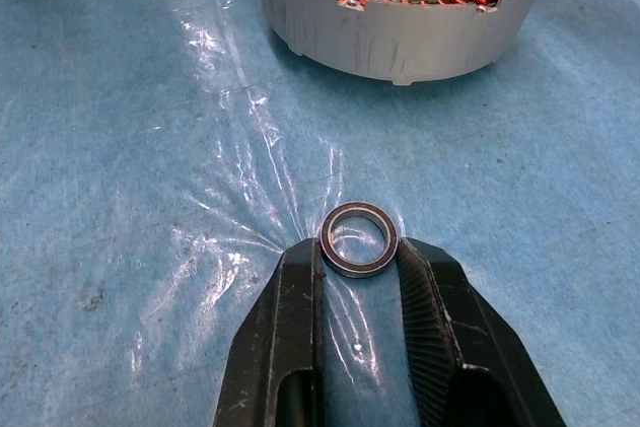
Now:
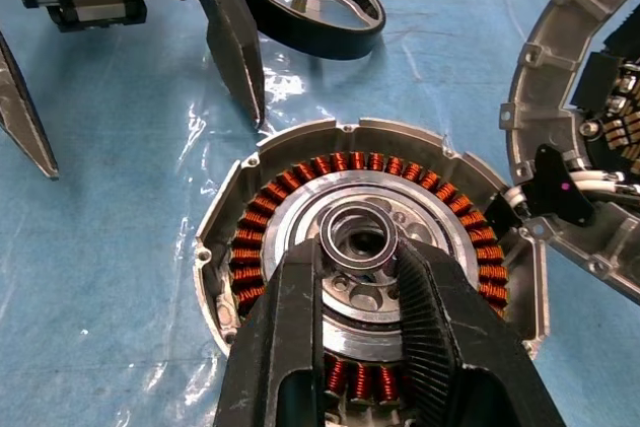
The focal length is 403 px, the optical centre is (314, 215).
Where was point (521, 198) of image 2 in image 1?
out of view
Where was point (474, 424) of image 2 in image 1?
on the gripper
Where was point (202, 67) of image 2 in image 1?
out of view
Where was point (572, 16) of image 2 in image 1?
out of view
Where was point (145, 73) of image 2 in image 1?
out of view
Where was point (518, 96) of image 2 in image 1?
out of view
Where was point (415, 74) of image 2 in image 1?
out of view
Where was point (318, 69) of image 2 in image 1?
out of view
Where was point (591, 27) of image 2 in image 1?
out of view
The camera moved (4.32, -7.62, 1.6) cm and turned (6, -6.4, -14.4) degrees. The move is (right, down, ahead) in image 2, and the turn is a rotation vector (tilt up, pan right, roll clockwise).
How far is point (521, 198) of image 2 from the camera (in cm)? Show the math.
In image 1: out of view, so can't triangulate
Estimated depth ≈ 11.4 cm
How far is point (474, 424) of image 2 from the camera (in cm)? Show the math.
In image 1: it moves with the camera, so can't triangulate
Estimated depth ≈ 6.2 cm
